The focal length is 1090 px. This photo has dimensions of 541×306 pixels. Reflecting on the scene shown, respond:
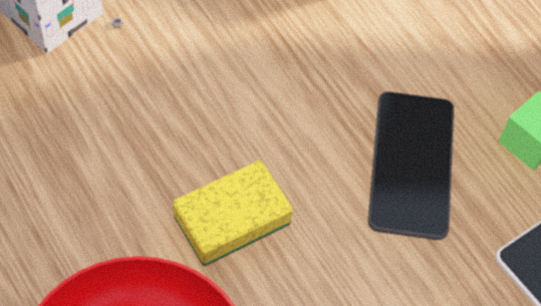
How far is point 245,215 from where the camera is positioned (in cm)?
97.7

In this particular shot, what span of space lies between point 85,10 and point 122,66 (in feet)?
0.223

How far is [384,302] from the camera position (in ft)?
3.200

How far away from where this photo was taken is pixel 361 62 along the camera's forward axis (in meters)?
1.110

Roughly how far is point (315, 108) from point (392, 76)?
3.48 inches

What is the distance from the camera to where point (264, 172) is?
39.42 inches

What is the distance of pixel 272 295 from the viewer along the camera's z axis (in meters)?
0.972

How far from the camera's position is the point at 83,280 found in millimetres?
917

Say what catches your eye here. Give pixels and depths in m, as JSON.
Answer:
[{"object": "sponge", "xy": [232, 212], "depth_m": 0.978}, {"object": "cube", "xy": [536, 131], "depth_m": 1.026}]

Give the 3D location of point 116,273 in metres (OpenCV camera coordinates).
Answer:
(-0.132, 0.103, 0.928)

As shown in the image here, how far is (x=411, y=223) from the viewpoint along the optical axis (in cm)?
100.9

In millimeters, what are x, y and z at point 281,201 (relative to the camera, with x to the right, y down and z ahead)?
(10, 44, 987)

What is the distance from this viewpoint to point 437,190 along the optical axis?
1028 millimetres
